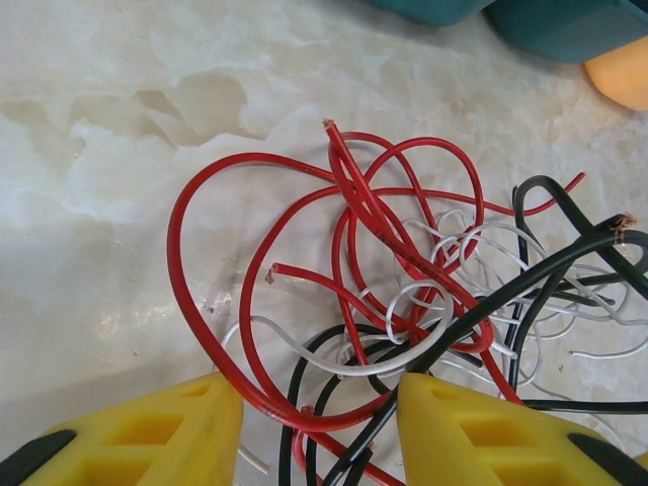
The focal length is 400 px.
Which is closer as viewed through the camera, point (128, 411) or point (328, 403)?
point (128, 411)

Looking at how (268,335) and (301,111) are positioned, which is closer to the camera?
(268,335)

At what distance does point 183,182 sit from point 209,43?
0.056 meters

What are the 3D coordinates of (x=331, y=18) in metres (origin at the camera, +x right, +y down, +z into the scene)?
(0.007, -0.106, 0.184)

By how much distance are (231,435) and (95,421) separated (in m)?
0.028

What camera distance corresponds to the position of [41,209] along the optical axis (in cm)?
10.7

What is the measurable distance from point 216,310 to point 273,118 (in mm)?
77

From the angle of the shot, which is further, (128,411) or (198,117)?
(198,117)

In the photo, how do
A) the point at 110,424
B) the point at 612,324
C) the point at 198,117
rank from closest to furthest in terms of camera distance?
the point at 110,424, the point at 198,117, the point at 612,324

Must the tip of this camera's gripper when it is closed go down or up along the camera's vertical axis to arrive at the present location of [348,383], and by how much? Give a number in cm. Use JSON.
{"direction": "down", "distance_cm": 1.9}

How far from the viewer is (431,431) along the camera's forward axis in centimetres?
6.9

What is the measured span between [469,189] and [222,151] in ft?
0.475

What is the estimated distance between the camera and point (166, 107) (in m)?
0.132

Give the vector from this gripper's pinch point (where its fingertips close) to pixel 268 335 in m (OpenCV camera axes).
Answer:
(-0.018, -0.003, 0.046)

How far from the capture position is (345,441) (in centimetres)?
14.8

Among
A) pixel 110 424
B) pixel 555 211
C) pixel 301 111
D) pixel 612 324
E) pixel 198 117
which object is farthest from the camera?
pixel 612 324

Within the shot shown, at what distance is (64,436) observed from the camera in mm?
62

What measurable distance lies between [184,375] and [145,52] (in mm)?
106

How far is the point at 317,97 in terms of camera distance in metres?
0.171

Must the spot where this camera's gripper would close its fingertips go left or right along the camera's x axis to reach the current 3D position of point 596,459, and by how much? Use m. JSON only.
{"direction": "right", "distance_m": 0.040}

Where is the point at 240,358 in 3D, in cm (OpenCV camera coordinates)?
(-2.5, 3.7, 13.2)

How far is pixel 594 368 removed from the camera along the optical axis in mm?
272

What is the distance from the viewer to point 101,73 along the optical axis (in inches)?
4.82

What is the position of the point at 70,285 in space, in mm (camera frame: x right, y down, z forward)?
(-68, 11, 108)

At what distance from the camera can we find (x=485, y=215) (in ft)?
0.747

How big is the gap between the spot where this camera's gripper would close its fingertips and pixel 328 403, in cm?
5.9

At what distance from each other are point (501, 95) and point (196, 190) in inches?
8.83
